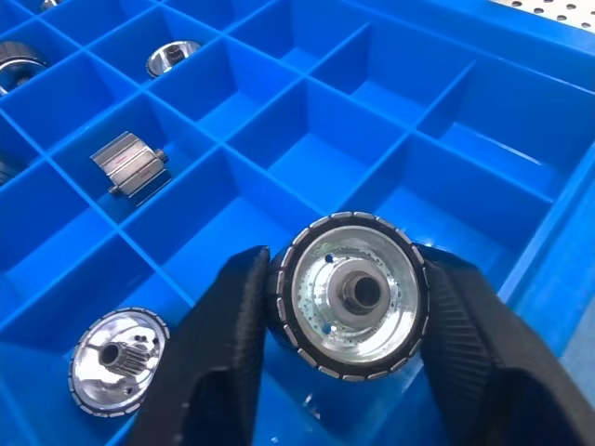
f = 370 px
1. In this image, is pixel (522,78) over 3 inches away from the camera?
Yes.
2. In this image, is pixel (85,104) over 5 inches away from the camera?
Yes.
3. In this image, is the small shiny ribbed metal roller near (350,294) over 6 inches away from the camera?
No.
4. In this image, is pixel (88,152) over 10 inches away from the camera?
No.
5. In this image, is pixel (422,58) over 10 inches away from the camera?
No.
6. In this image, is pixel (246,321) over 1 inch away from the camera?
Yes.
